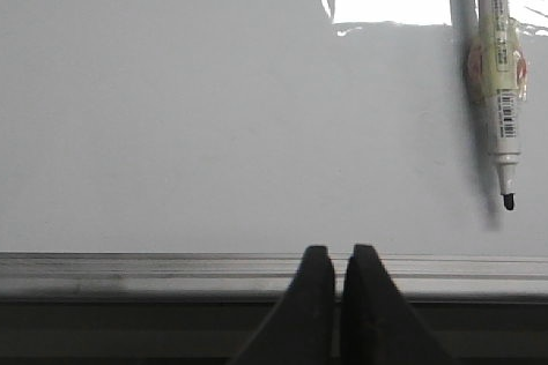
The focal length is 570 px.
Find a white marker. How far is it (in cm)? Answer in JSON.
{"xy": [498, 38], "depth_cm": 28.2}
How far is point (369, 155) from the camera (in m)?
0.287
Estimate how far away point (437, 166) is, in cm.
28.9
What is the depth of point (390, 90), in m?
0.298
